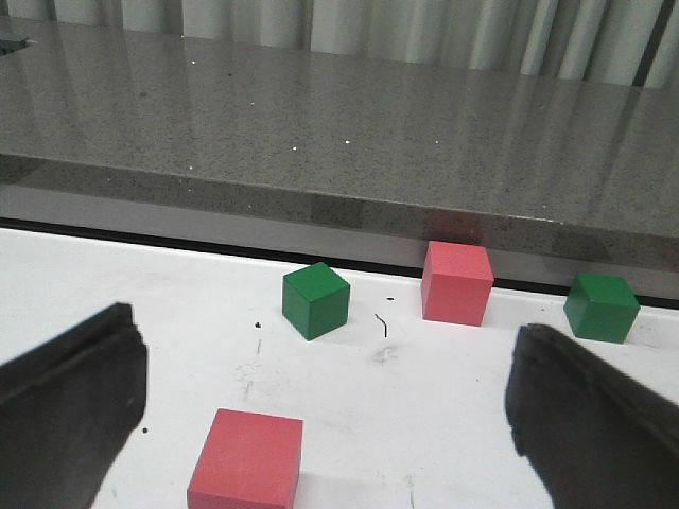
The spot at (6, 196) vs the spot at (621, 452): how much deeper into the scene is the first? Use cm. Answer in a sentence.
=> The spot at (6, 196) sits 53.9 cm further back.
Compared with the spot at (621, 29), is the spot at (400, 253) closer to the camera?
=> yes
Camera distance of the spot at (487, 247)? Use cm. Tell me briefly.
=> 57.3 cm.
Find the depth of the spot at (340, 322). Use cm. Tell me briefly.
=> 51.7 cm or so.
Any idea how far the spot at (6, 196) is from the spot at (621, 29)? Use cm. Answer in a sentence.
=> My estimate is 111.1 cm.
How far apart are the spot at (249, 209) and the spot at (340, 322) in real space, point to point? Use cm. Tell me briefly.
=> approx 16.8 cm
Depth to the spot at (249, 209), please. Use cm. Tell me briefly.
=> 58.4 cm from the camera.
